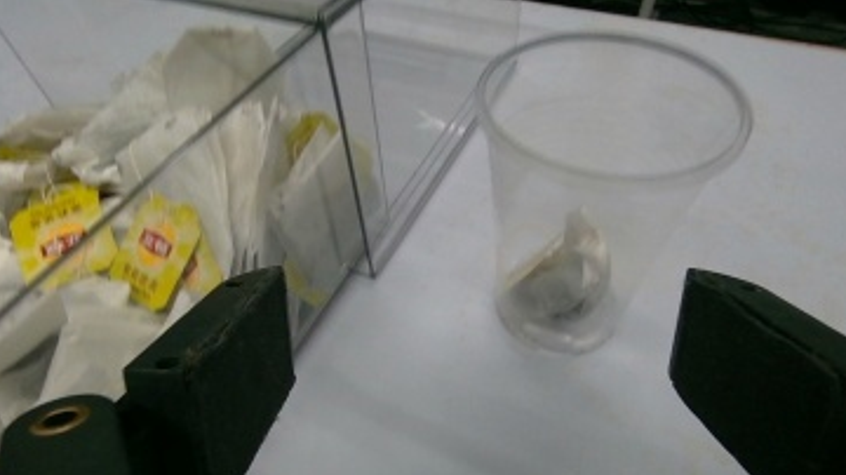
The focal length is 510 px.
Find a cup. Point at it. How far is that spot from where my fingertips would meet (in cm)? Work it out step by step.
Where the fingertips would meet: at (479, 309), depth ≈ 11.2 cm
Cup: at (614, 118), depth ≈ 16.6 cm
Forward = object depth - fingertip depth = 16.6 - 11.2 = 5.4 cm
Right of the fingertips ≈ 4.8 cm
Down from the fingertips ≈ -5.9 cm
Total distance = √(forward² + right² + down²) = √(5.4² + 4.8² + (-5.9)²) = 9.3 cm
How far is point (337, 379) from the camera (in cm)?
19.1
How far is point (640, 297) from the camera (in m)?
0.21
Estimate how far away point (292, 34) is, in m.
0.14
